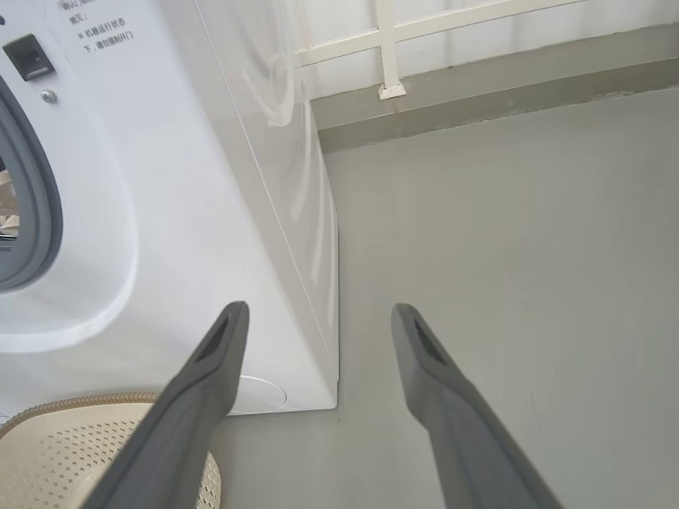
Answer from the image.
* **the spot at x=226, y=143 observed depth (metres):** 0.21
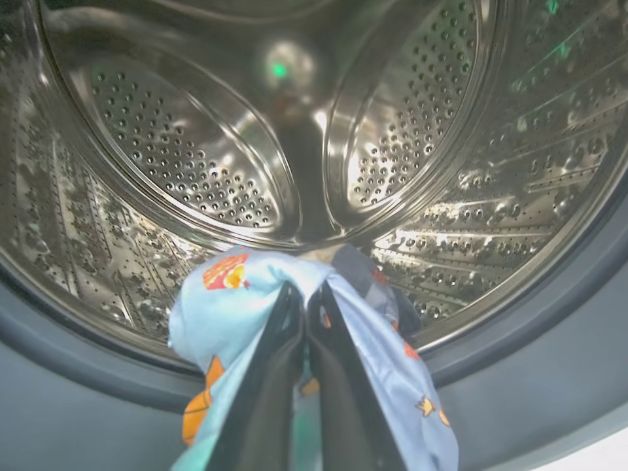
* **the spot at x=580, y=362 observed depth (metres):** 0.17
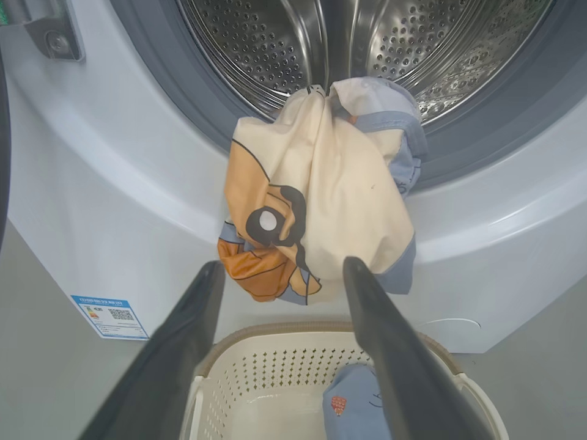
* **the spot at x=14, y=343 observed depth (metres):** 0.40
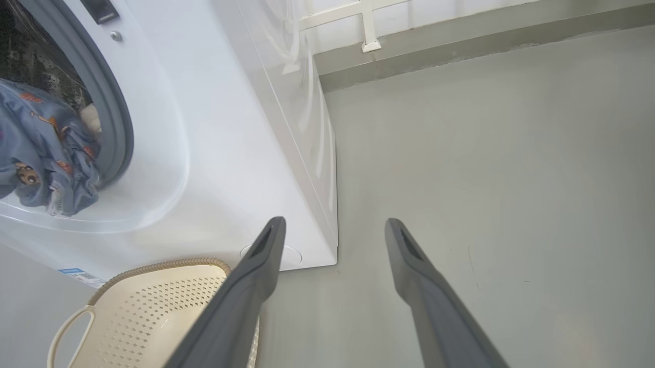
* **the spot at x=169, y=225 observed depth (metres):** 0.35
